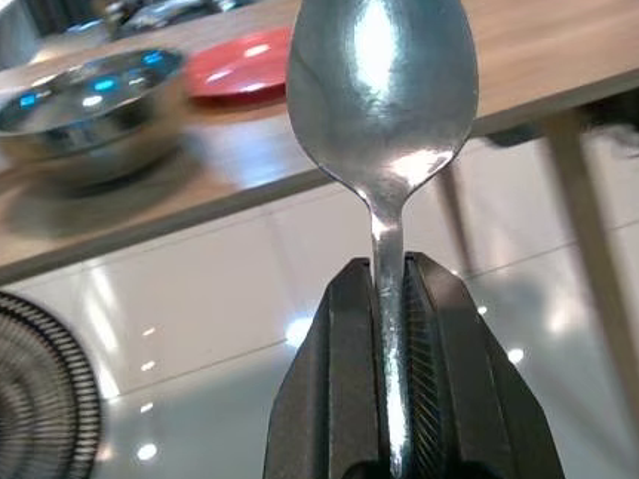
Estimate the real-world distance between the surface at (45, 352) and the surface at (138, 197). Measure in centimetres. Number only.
32.1
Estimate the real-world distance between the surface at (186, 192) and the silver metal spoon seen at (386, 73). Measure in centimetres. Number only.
33.4
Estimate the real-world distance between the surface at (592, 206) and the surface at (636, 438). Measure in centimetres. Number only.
35.7
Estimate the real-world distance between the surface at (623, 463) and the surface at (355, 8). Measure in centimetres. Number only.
95.5
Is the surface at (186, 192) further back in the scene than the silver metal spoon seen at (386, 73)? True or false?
True
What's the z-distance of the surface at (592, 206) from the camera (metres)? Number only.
0.641
